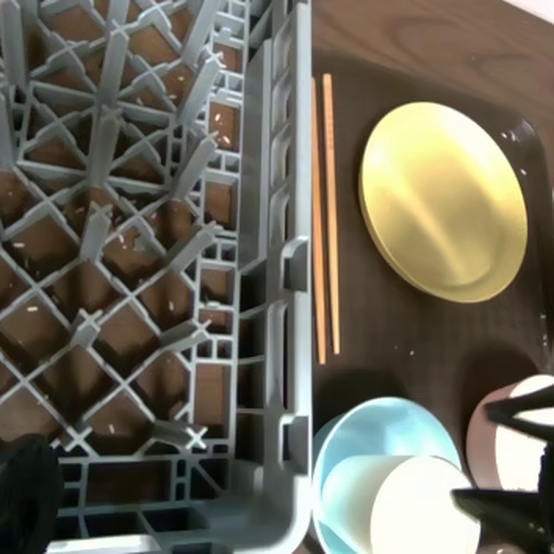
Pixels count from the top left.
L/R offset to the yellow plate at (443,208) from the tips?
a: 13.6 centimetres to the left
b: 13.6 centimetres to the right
b
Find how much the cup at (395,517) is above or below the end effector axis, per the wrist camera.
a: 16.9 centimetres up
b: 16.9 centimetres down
b
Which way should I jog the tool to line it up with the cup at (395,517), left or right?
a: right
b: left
a
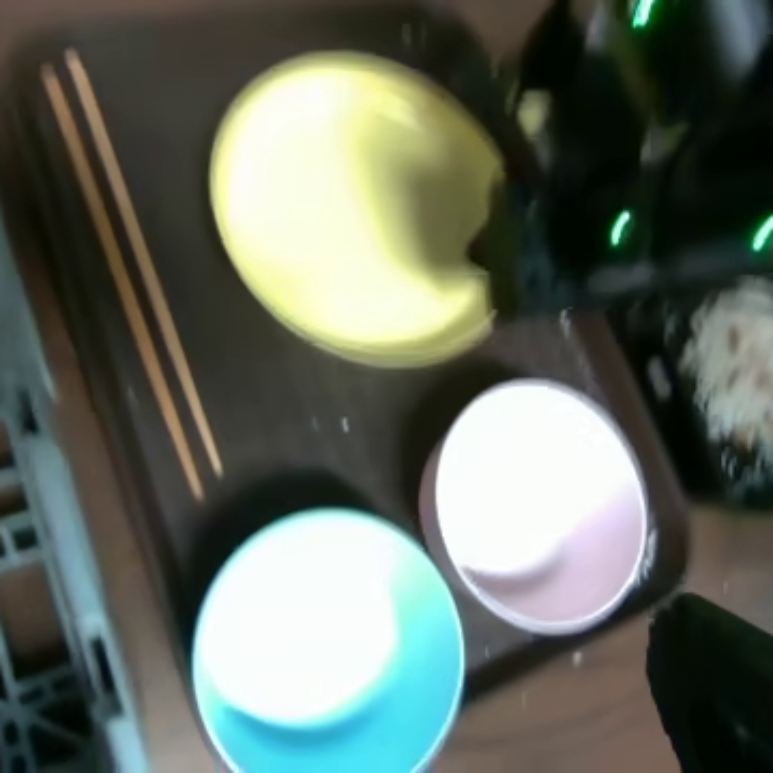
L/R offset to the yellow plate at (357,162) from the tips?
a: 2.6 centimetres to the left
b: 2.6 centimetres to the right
b
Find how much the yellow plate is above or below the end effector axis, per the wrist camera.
1.0 centimetres up
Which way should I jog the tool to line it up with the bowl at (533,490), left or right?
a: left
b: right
b
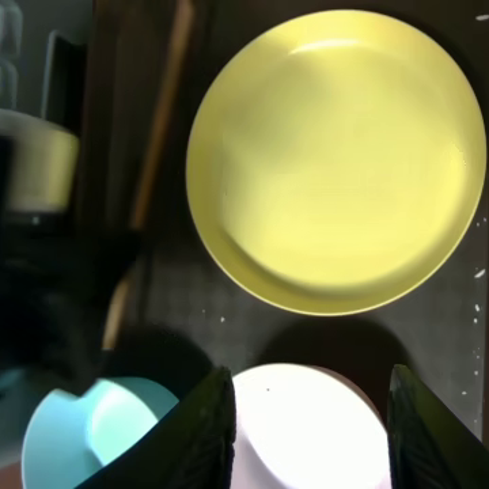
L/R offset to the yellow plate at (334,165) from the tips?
1.7 centimetres to the right
